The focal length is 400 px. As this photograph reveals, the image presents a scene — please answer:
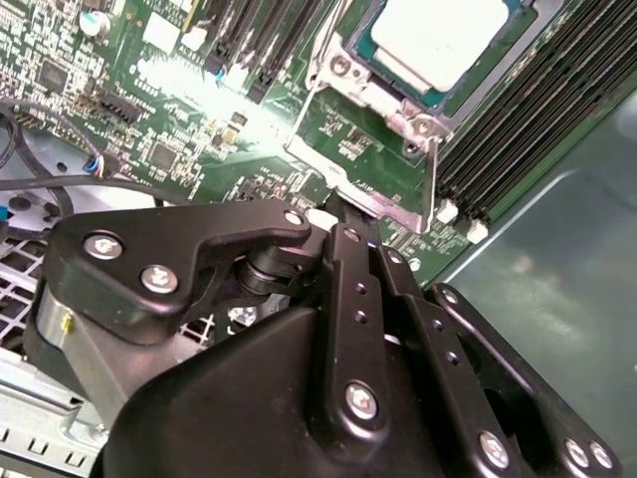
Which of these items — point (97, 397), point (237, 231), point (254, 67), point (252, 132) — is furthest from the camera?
point (252, 132)

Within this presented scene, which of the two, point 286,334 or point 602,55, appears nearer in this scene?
point 286,334

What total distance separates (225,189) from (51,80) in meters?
0.09

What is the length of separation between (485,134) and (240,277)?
0.14 m

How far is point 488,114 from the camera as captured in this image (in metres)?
0.18

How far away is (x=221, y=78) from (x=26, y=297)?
0.486ft

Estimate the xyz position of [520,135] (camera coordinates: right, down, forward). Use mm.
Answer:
(96, -47, 186)

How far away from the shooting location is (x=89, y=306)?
0.07 meters

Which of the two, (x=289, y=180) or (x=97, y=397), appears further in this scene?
(x=289, y=180)

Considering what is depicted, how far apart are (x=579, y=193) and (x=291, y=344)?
0.16 metres

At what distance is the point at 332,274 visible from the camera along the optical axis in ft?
0.32

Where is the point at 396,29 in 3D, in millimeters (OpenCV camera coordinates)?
(32, -84, 159)

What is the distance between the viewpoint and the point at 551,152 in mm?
190

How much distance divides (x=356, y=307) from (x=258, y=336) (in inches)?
0.93

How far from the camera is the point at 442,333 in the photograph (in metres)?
0.10

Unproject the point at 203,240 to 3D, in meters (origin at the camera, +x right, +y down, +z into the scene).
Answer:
(-0.026, 0.001, 0.090)

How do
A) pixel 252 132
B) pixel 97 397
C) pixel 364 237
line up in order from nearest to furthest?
pixel 97 397
pixel 364 237
pixel 252 132

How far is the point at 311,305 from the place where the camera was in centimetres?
10.3

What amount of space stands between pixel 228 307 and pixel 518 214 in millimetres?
163

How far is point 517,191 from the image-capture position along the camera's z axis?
20.1 centimetres

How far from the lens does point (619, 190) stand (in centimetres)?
15.9

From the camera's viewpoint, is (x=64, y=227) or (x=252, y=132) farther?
(x=252, y=132)

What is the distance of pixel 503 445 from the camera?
0.226 feet
